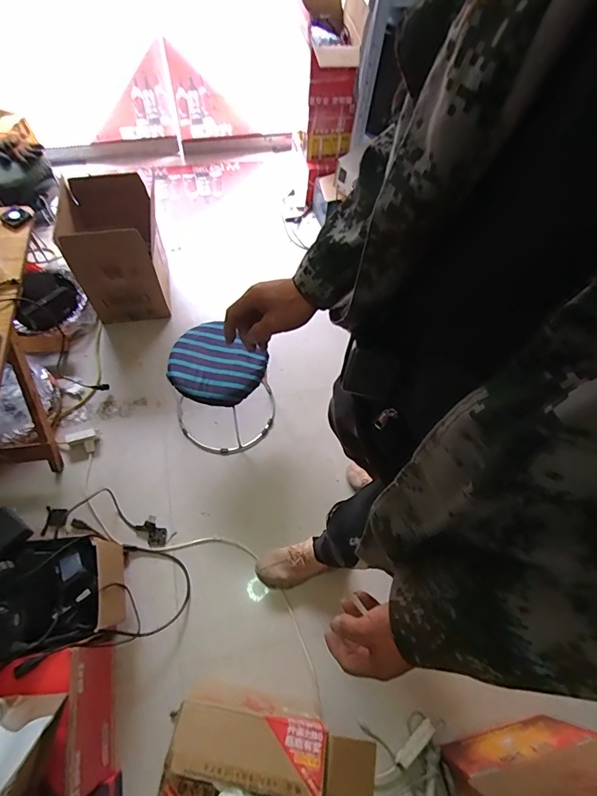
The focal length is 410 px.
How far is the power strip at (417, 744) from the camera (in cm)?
105.7
